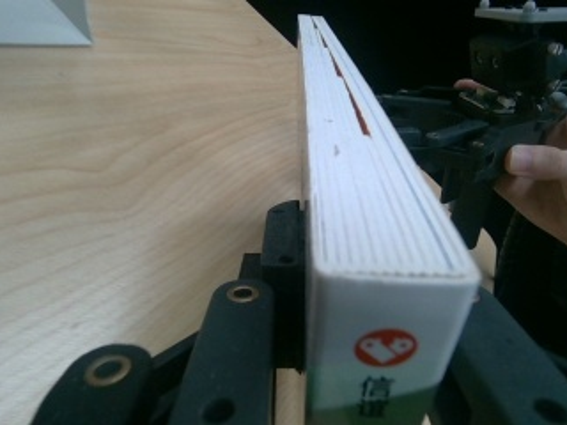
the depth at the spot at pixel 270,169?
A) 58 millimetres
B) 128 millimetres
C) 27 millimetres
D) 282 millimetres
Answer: D
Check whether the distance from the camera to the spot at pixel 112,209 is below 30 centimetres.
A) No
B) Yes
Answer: B
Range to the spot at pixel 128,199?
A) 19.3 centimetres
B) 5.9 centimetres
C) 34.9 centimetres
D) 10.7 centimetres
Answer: A
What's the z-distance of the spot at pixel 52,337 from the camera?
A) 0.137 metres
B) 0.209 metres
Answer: A
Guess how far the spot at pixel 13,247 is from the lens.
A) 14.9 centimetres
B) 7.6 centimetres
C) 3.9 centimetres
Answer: A
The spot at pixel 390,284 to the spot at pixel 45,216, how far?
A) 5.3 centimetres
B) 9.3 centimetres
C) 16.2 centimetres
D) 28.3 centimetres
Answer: C
